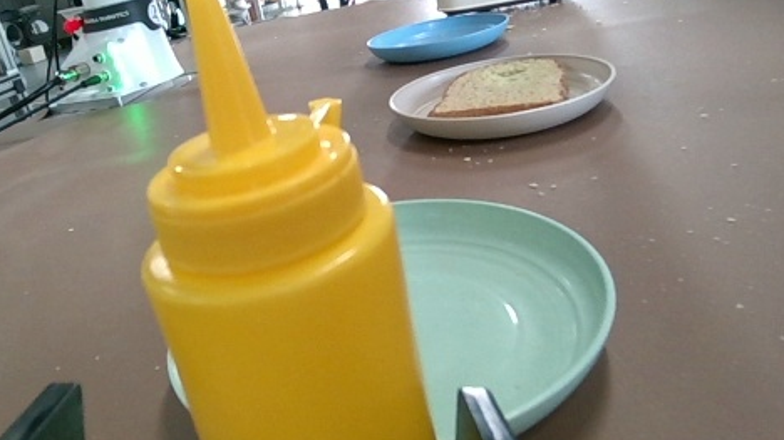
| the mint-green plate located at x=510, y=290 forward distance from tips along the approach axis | 0.147 m |
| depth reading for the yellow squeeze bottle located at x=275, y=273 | 0.100 m |
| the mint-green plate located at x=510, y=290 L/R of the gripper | right |
